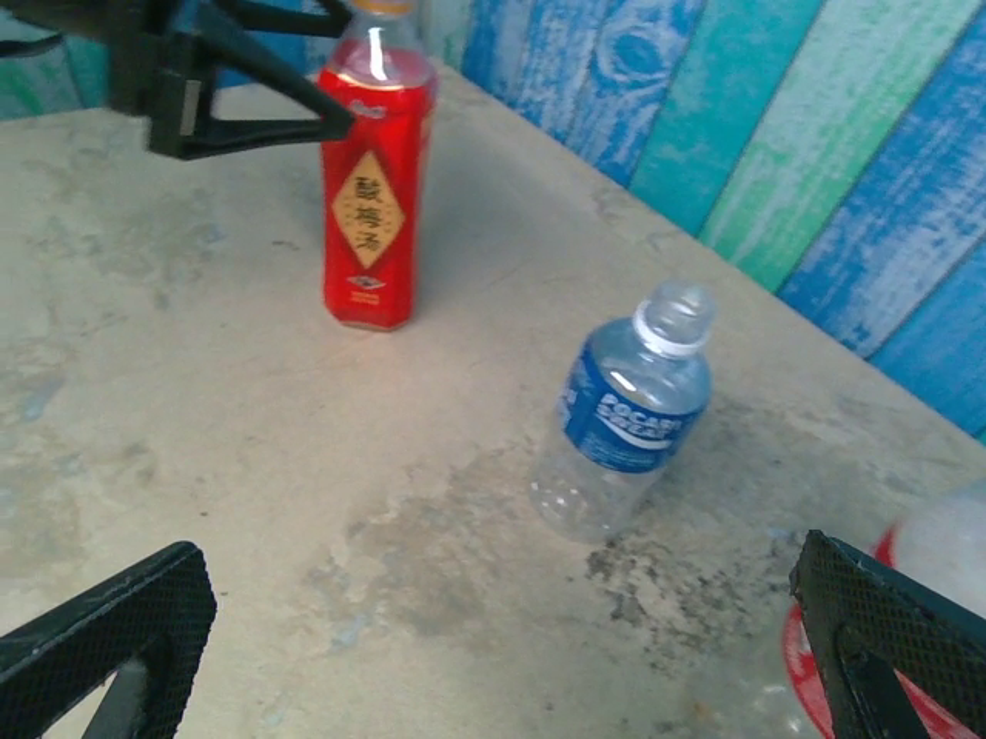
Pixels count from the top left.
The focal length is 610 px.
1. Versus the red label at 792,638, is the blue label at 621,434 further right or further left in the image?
left
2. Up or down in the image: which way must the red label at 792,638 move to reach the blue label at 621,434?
up
